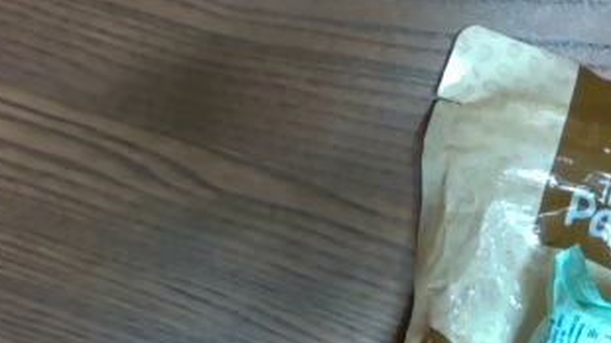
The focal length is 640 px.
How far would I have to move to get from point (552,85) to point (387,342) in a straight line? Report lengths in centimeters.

Roughly 11.4 cm in a straight line.

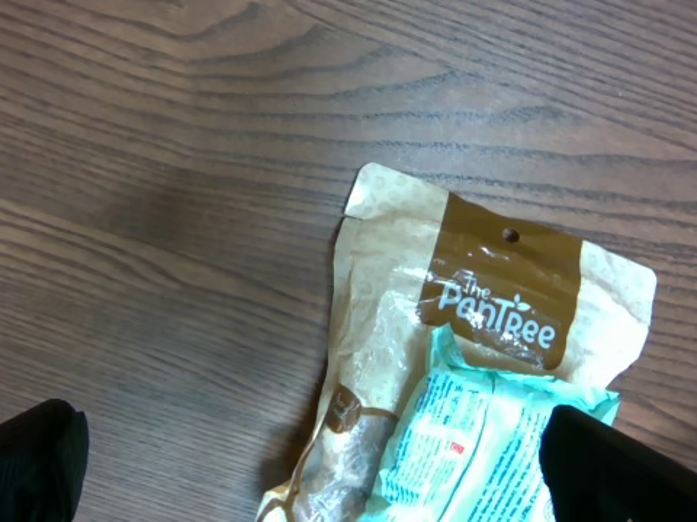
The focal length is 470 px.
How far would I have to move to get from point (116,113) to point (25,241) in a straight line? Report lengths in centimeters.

Roughly 7.9 cm in a straight line.

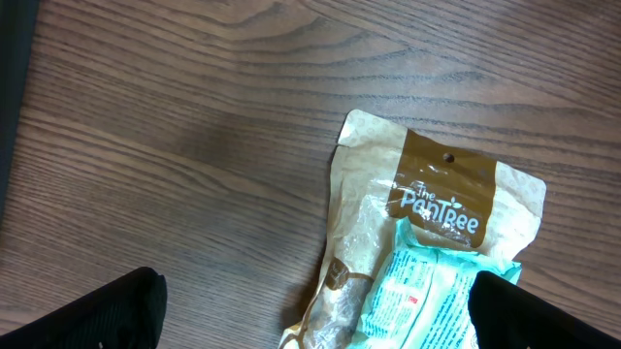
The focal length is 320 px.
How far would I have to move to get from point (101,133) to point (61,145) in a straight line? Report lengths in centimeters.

Roughly 3.3 cm in a straight line.

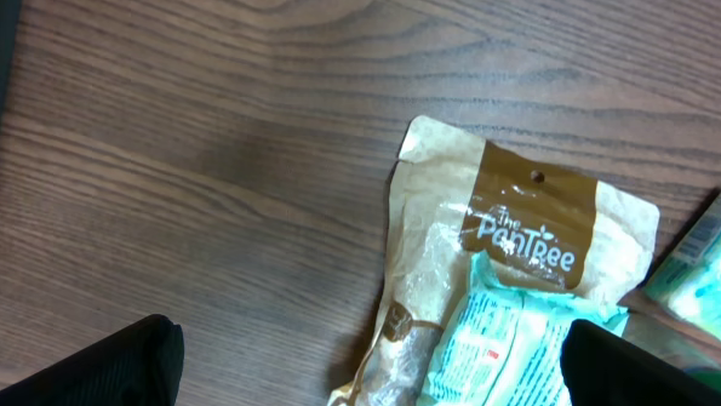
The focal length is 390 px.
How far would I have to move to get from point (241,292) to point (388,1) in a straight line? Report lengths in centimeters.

Roughly 19.1 cm in a straight line.

